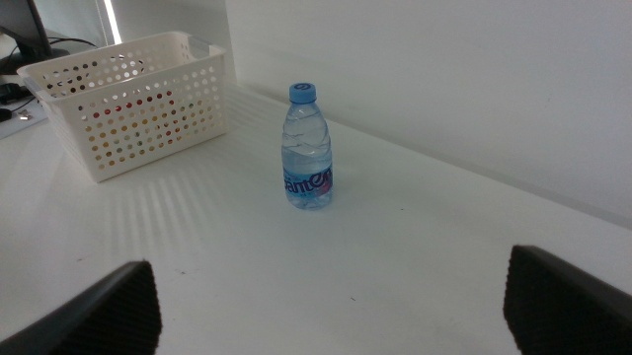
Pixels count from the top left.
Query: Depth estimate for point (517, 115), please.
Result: 61.0 cm
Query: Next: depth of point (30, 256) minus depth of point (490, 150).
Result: -11.4 cm
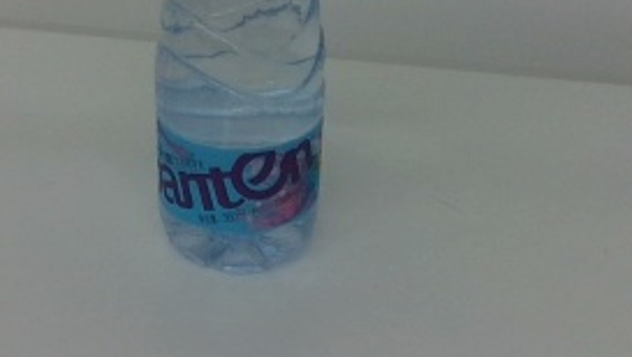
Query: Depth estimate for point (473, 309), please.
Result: 40.8 cm
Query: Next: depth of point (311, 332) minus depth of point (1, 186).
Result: -6.7 cm
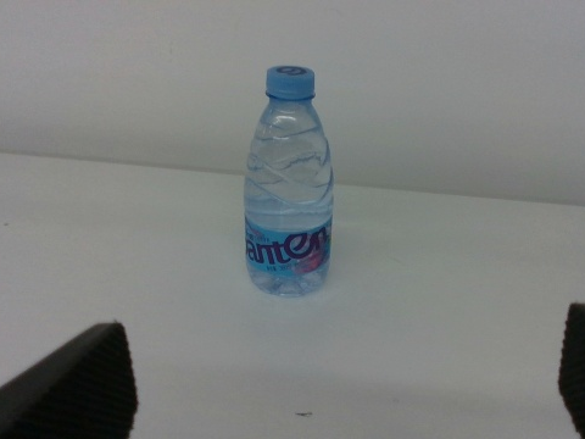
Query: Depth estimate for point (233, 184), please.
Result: 58.1 cm
